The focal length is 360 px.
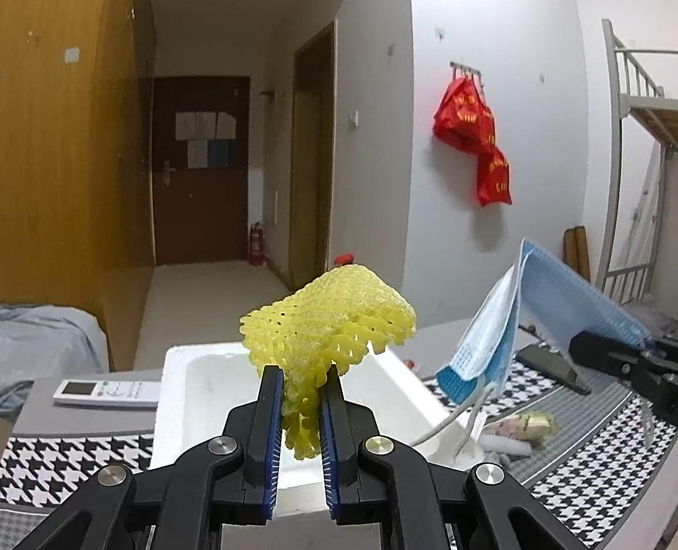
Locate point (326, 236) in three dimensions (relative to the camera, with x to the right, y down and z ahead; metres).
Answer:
(-0.081, -0.260, 2.407)

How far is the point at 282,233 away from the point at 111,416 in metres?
2.90

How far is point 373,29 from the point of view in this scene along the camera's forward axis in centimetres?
155.3

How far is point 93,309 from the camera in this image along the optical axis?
1.19m

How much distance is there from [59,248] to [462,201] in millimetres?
1746

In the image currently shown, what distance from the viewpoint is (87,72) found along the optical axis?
3.027ft

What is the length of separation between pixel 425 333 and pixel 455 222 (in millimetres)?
1085

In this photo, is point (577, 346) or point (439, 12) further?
point (439, 12)

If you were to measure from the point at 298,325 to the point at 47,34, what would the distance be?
1550 mm

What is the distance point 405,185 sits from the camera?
4.994 ft

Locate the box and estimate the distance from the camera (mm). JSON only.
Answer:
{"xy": [201, 373], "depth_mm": 273}

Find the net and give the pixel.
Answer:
[331, 322]

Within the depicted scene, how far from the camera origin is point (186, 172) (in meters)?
3.44

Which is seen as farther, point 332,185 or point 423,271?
point 332,185

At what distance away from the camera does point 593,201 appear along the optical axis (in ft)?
6.79

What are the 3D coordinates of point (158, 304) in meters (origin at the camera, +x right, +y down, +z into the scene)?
(-1.417, 0.232, 2.590)

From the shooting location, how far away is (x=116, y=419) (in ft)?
1.23

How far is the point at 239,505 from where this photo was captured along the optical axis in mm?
64

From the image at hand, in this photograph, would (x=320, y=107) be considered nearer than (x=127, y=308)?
No
